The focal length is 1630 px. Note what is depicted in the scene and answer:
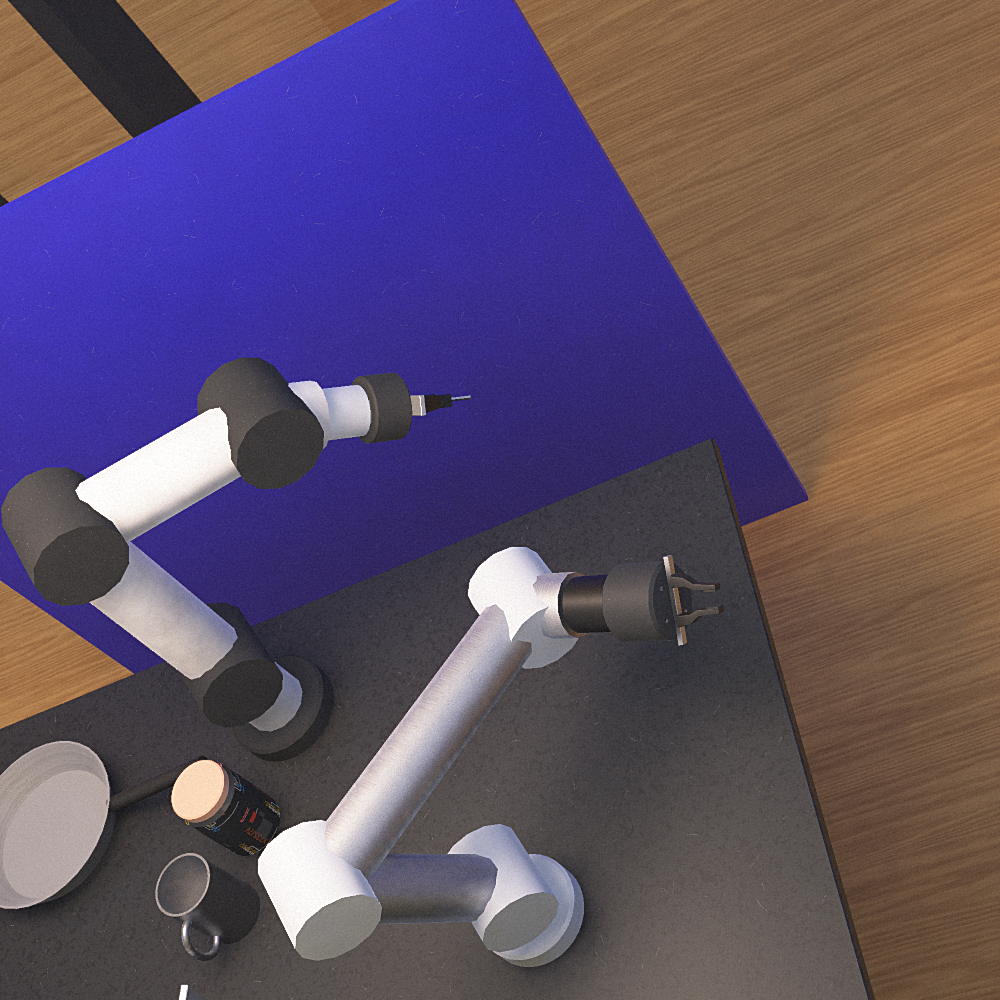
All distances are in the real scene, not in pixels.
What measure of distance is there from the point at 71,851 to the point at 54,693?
3.820ft

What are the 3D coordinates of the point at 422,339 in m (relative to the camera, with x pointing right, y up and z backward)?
(-0.111, 0.229, -2.330)

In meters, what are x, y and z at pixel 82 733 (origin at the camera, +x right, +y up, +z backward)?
(-0.599, -0.335, -2.343)

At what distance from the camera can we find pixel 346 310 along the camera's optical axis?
226.4 cm

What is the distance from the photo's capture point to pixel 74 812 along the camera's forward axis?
226.6 cm

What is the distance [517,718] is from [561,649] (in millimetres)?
240

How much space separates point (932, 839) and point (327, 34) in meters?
2.640

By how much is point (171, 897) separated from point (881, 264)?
67.33 inches

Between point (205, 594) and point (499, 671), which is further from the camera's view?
point (205, 594)

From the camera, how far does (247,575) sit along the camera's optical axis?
271.9cm

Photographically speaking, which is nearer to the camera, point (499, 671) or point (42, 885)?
point (499, 671)

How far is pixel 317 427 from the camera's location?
1.866 m

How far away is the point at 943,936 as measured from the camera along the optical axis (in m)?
2.296

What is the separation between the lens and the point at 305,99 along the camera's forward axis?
1973mm

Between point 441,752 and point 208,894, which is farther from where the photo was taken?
point 208,894

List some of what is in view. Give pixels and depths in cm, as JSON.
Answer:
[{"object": "pan", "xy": [60, 819], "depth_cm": 227.2}, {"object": "jar", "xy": [225, 807], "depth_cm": 201.0}]

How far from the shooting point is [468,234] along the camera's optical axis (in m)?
2.183

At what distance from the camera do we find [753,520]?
2.792 m
